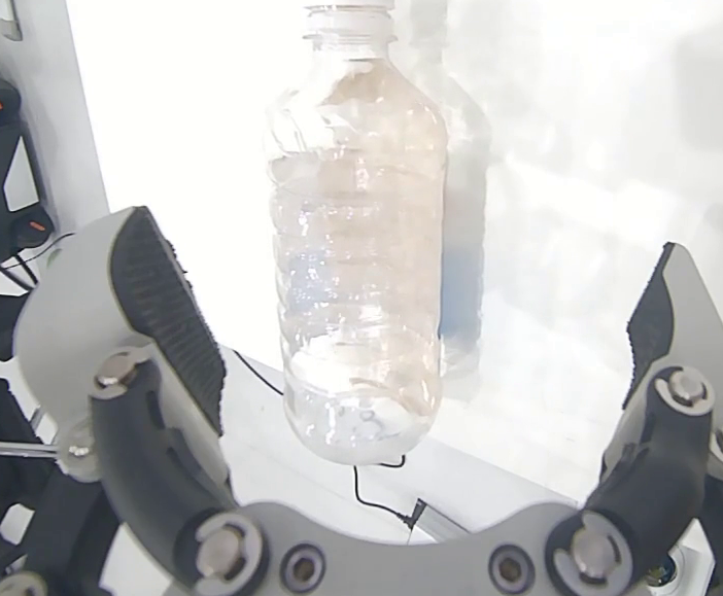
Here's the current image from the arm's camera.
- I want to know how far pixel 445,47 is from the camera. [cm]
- 16.7 cm
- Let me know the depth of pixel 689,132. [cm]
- 13.4 cm
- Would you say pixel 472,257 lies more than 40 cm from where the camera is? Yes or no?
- no
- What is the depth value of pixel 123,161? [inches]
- 12.4 in
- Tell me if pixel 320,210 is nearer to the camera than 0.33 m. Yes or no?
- yes
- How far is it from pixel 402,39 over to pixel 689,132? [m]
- 0.106 m
